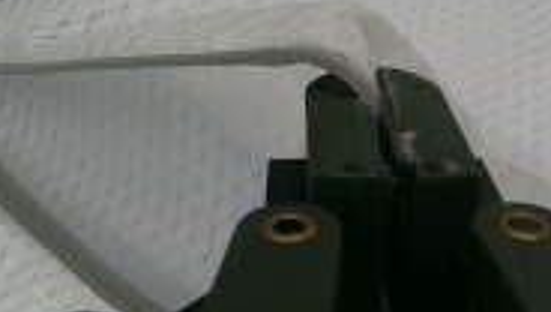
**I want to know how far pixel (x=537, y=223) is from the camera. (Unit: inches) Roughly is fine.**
It's roughly 3 inches from the lens.

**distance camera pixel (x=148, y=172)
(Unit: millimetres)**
It's about 186 millimetres away.

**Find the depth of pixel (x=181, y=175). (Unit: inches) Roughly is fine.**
Close to 7 inches.

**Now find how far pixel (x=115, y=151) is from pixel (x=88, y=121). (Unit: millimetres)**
Looks like 14 millimetres.

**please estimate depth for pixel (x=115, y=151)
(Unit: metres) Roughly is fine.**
The depth is 0.19 metres.

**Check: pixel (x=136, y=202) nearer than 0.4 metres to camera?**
yep

